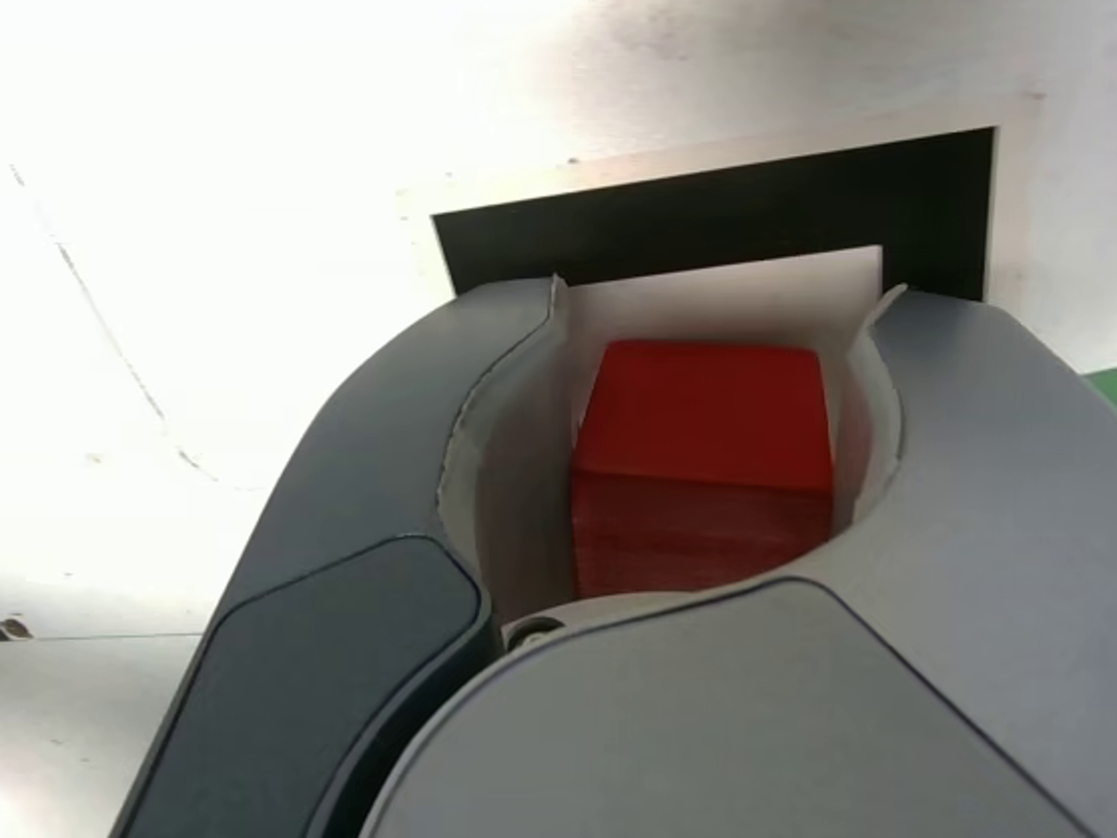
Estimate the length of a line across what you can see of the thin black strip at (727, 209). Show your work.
Actual span ~ 8.9 cm
Opposite edges: (482, 206), (989, 214)
Span in the image = sqrt((989 - 482)**2 + (214 - 206)**2) = 507 px
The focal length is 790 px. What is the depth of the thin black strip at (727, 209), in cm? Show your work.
Depth = focal length * actual span / span in the image = 790 * 8.9 / 507 = 13.9 cm
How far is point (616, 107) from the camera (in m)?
0.132
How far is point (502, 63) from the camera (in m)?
0.130
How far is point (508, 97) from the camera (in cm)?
13.3
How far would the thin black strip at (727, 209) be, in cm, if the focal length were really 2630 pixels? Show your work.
Depth = focal length * actual span / span in the image = 2630 * 8.9 / 507 = 46.2 cm
